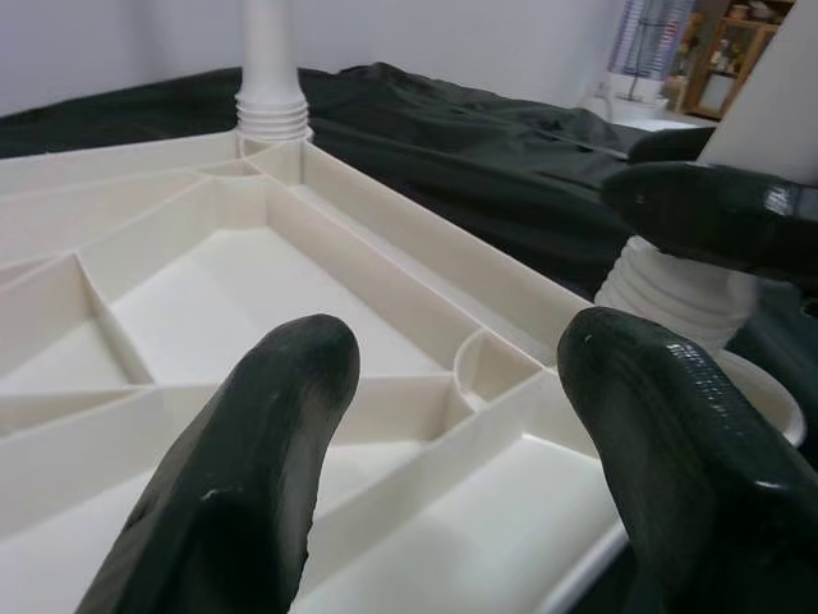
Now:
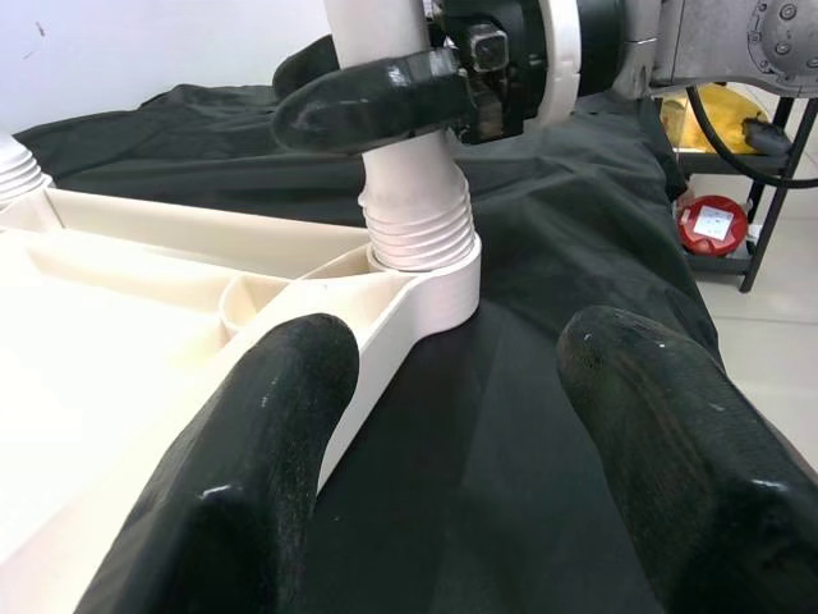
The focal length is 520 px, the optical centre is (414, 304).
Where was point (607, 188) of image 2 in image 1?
out of view
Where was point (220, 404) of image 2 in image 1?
on the gripper
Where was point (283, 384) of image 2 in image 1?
on the gripper
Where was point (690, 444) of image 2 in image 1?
on the gripper
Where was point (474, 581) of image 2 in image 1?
out of view
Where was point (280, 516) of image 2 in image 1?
on the gripper
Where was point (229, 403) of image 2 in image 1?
on the gripper
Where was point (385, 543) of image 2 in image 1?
out of view
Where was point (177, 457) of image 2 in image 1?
on the gripper
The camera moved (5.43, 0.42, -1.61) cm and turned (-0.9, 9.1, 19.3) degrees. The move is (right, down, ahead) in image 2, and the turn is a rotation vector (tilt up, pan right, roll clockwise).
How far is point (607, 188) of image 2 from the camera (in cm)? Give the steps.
In image 1: out of view, so can't triangulate
Depth ≈ 35.2 cm
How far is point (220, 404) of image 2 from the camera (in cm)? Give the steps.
In image 1: it moves with the camera, so can't triangulate
Depth ≈ 6.9 cm
